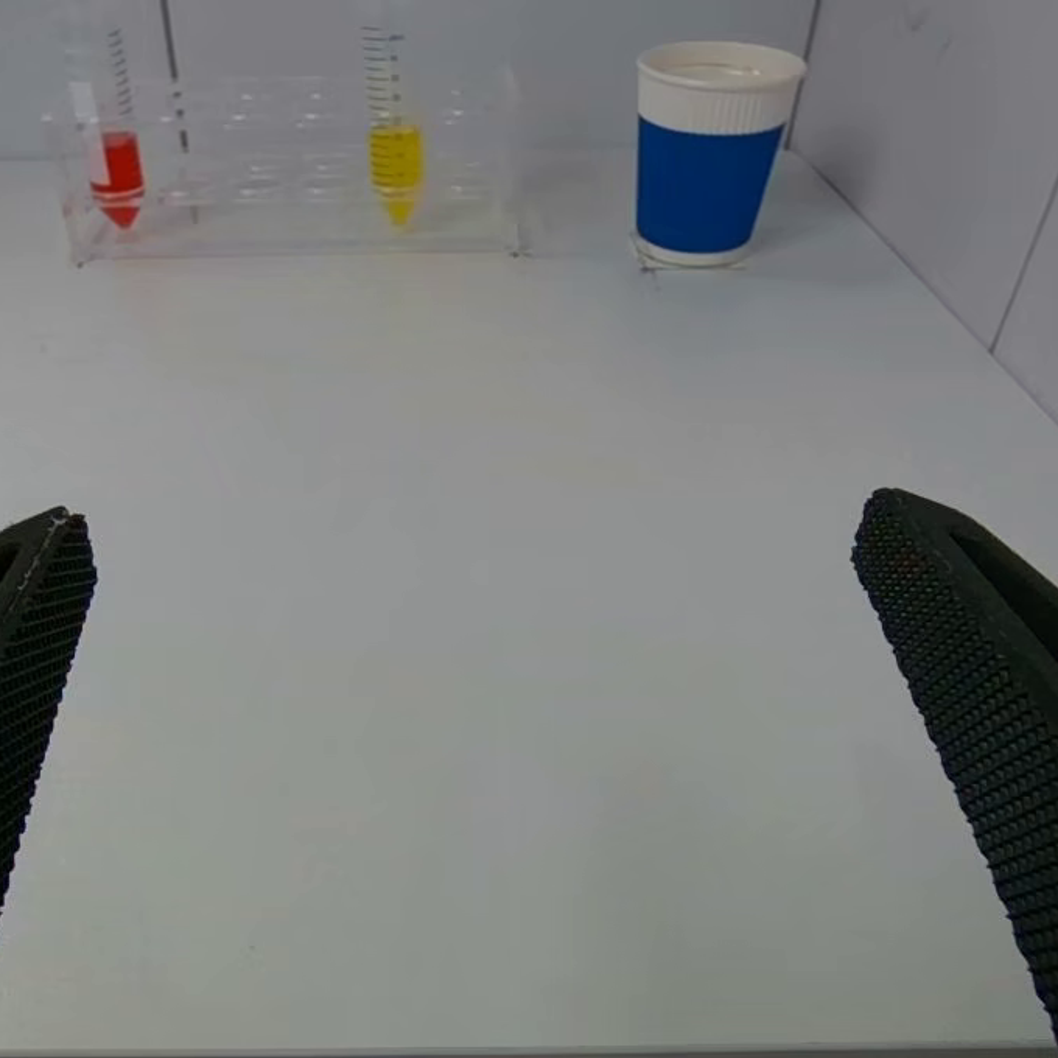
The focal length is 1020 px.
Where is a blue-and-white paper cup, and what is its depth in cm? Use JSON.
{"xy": [718, 87], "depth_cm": 44.9}
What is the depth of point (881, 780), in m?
0.263
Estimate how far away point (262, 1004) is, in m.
0.220
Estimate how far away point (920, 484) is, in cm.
36.5
